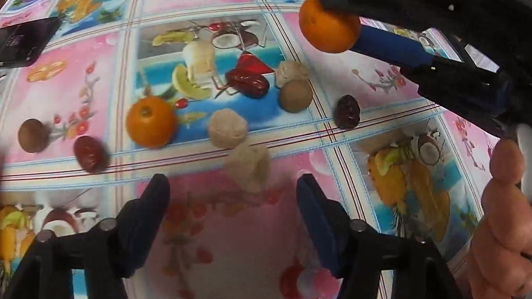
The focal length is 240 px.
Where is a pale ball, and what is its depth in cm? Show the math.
Pixel: (227, 128)
Opposite edges: (227, 108), (227, 149)
Apparent size = 149 - 108 = 41 px
Actual size ≈ 2.5 cm
Depth = focal length * actual size / apparent size = 240 * 2.5 / 41 = 14.6 cm
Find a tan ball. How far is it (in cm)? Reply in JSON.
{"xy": [295, 95], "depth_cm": 15.3}
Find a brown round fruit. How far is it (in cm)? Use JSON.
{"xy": [32, 135], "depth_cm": 12.4}
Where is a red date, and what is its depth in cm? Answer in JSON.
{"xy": [90, 153], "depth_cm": 12.4}
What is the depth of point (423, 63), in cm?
9.5
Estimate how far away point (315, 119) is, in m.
0.16
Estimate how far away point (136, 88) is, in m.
0.17
